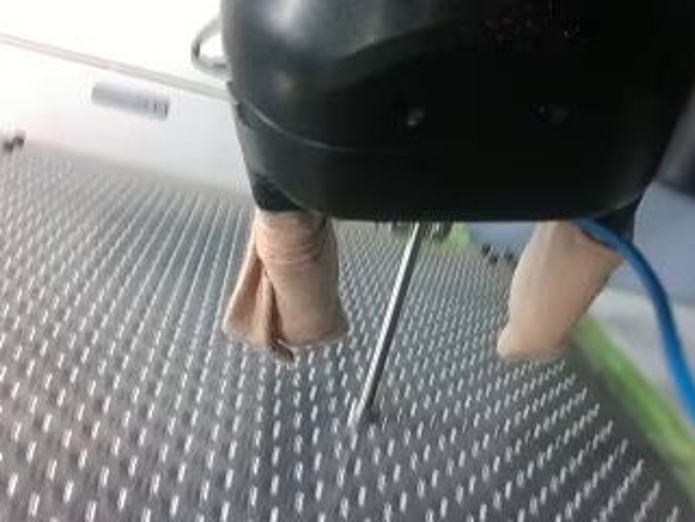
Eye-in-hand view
### Find the real distance, not the image one, between the thin post at 389,327 and the spot at 281,377.
a. 1.4 inches b. 3.0 inches c. 2.0 inches d. 0.9 inches
b

### Let me check the distance from the spot at 74,396 to the spot at 144,177.
a. 15.6 inches b. 28.1 inches c. 8.6 inches d. 4.8 inches
a

### State how much farther from the camera the spot at 29,122 is than the thin post at 389,327.
a. 13.4 inches b. 63.7 inches c. 29.2 inches
c

### How distant is the spot at 29,122 from the spot at 400,366?
a. 4.2 inches b. 8.5 inches c. 17.3 inches d. 35.3 inches
d

### From where this photo was taken, how far away is the spot at 127,42?
a. 20.5 inches b. 29.9 inches c. 43.6 inches
c

### What's farther from the viewpoint: the spot at 144,177 or the spot at 281,377?
a. the spot at 281,377 b. the spot at 144,177
b

